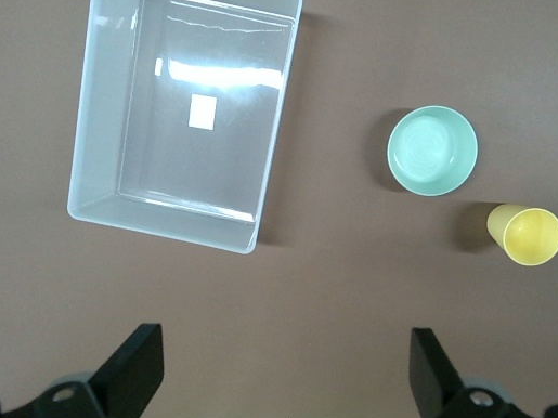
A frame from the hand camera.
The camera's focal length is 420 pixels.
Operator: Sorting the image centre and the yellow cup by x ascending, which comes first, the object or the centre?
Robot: The centre
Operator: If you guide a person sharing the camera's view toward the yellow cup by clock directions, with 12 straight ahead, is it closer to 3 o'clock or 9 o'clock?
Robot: 3 o'clock
